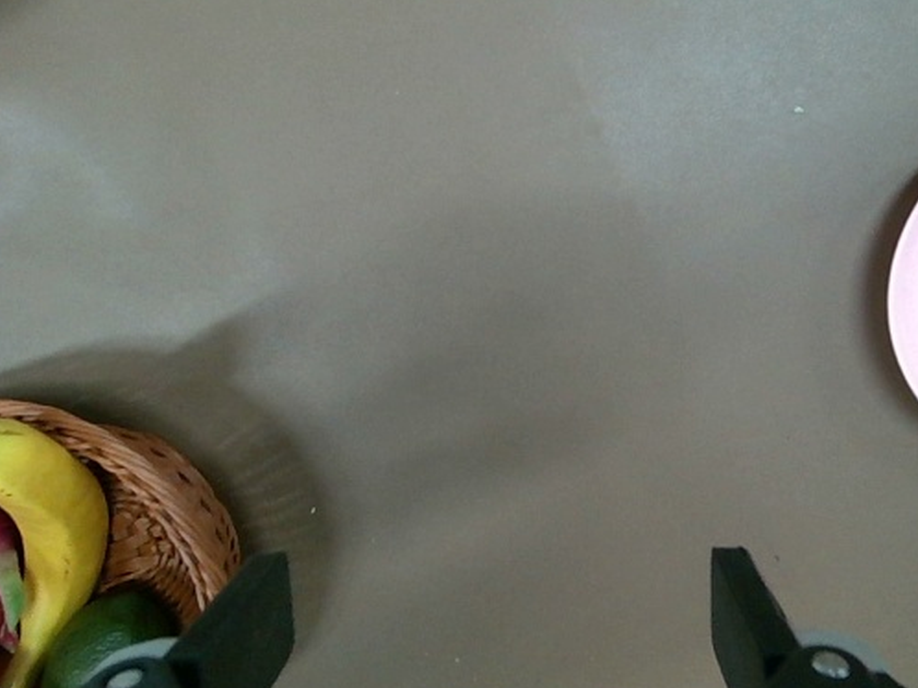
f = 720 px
[INFO] the banana along-axis offset from fingertips (metres): 0.169
[INFO] required lateral move for the banana: left
